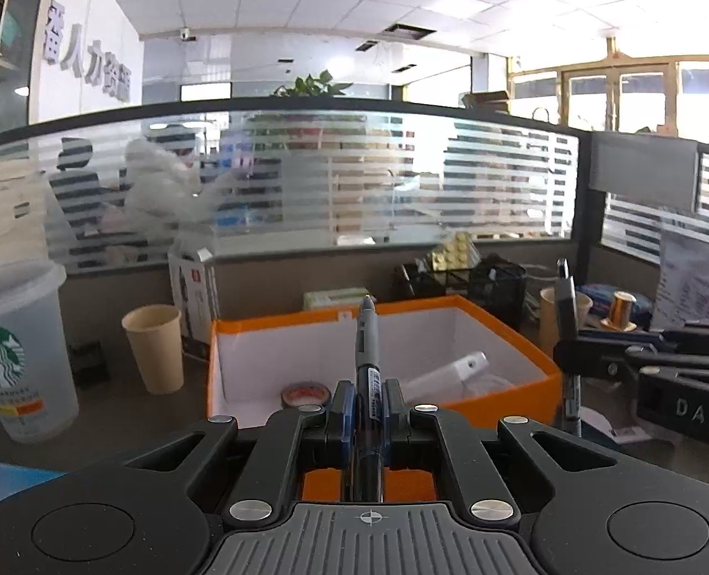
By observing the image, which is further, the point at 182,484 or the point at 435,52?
the point at 435,52

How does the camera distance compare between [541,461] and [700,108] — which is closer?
[541,461]

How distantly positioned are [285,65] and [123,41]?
213.0cm

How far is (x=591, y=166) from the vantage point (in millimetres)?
683

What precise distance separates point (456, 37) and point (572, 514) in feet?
18.10

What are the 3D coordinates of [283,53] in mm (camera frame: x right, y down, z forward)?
(-907, -2898, 4469)

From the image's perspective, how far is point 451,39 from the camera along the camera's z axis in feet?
14.68

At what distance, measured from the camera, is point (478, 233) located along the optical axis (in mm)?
663

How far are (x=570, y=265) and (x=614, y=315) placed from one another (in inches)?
12.98

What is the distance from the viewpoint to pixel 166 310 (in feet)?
1.58

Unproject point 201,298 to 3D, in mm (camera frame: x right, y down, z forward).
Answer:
(-192, 13, 492)

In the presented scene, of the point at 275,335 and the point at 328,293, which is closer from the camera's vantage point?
the point at 275,335

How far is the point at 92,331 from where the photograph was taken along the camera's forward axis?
51.3cm

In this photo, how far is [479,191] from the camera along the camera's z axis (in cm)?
64.1

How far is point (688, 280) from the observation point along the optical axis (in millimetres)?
324

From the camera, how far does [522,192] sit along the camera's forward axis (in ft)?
2.18

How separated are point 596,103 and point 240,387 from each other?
16.059 ft

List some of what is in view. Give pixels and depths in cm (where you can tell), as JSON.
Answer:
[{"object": "orange box", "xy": [529, 350], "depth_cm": 36.3}, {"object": "plastic cup", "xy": [11, 351]}, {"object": "dark marker", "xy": [366, 351], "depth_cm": 14.5}, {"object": "paper cup", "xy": [154, 348], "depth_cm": 43.2}, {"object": "white tube", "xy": [446, 376], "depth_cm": 34.7}]
